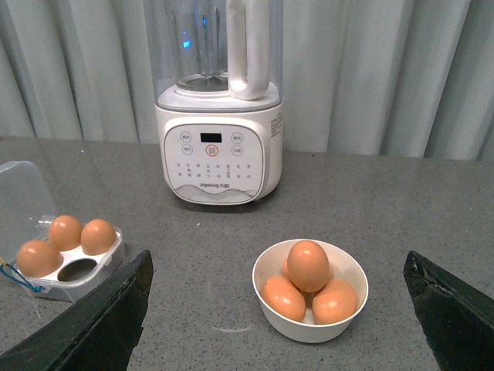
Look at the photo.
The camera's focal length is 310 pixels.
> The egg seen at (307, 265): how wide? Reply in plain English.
4.9 cm wide.
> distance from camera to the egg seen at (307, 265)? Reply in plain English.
Approximately 30.1 cm.
